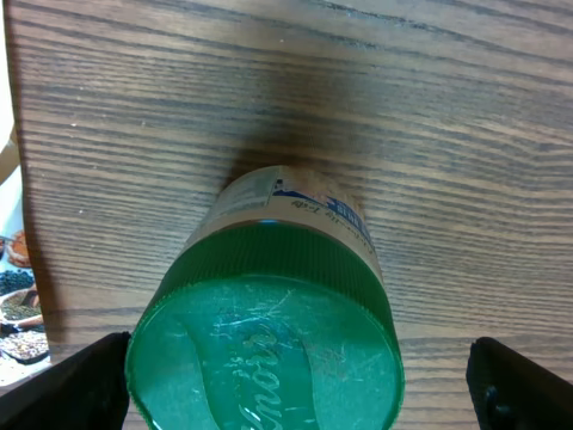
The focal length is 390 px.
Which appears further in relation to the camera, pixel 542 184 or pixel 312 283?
pixel 542 184

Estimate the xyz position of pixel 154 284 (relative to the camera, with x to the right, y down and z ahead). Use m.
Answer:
(-0.061, 0.032, 0.182)

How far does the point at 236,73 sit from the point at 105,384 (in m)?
0.109

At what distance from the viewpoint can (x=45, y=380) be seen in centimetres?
7.0

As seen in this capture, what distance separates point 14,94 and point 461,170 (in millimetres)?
177

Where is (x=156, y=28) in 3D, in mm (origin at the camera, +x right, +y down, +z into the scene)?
(-46, -67, 140)

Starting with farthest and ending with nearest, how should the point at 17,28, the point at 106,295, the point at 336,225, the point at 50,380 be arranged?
1. the point at 106,295
2. the point at 17,28
3. the point at 336,225
4. the point at 50,380

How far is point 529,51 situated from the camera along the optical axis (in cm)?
13.4

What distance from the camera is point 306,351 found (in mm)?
81

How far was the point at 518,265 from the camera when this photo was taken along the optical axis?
0.165 m

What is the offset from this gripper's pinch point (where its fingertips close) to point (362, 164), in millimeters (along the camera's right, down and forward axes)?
(26, -55, 59)

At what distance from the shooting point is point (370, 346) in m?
0.080

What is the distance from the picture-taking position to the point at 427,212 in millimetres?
159

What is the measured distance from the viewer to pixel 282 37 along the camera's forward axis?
13.9 centimetres

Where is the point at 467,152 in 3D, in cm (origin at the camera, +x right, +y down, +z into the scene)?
(7.2, -2.5, 14.9)

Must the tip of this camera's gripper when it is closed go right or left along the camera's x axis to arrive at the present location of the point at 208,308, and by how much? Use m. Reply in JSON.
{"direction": "left", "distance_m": 0.020}

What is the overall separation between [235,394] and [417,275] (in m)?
0.111

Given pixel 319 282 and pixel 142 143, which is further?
pixel 142 143

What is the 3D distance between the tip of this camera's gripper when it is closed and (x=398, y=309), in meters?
0.096

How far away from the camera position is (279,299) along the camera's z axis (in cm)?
7.8

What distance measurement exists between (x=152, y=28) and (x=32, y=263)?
12.0cm

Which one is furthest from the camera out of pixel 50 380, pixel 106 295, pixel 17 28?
pixel 106 295

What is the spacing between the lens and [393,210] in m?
0.160

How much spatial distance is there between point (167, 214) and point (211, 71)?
0.062m

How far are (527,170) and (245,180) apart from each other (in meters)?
0.112

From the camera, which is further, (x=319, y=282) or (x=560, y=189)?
(x=560, y=189)

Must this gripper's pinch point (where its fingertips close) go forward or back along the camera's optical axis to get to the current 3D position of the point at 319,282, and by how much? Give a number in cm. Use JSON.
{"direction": "back", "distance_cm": 1.7}
